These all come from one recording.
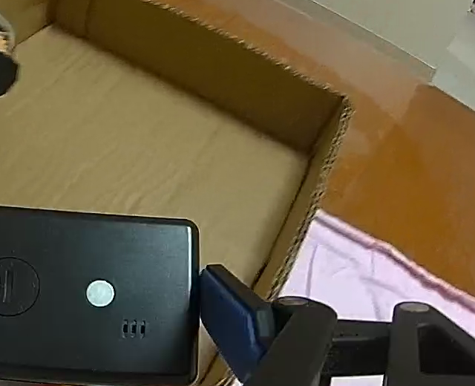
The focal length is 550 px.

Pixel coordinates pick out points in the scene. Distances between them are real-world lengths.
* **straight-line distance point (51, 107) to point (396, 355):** 33.5 centimeters
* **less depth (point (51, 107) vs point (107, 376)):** point (107, 376)
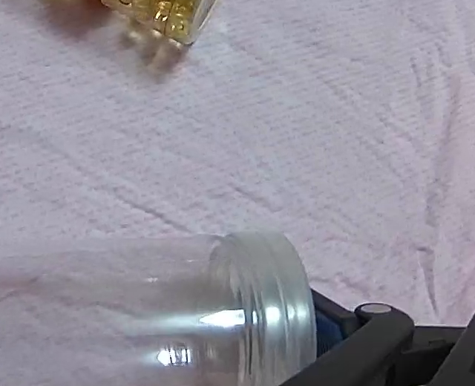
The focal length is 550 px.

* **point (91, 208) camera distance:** 16.2 centimeters
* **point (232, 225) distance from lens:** 17.3 centimeters
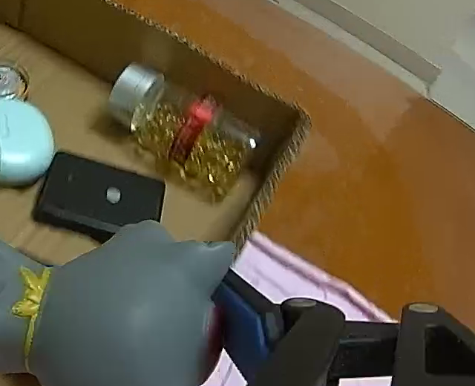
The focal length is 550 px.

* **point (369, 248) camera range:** 38.9 centimeters
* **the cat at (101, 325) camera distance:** 10.7 centimeters
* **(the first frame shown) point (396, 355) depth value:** 8.4 centimeters
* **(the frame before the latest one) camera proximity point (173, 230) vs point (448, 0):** point (173, 230)
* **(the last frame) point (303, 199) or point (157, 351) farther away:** point (303, 199)
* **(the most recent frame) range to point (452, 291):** 39.5 centimeters
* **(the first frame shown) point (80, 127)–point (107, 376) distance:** 27.1 centimeters
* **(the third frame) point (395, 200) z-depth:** 42.7 centimeters
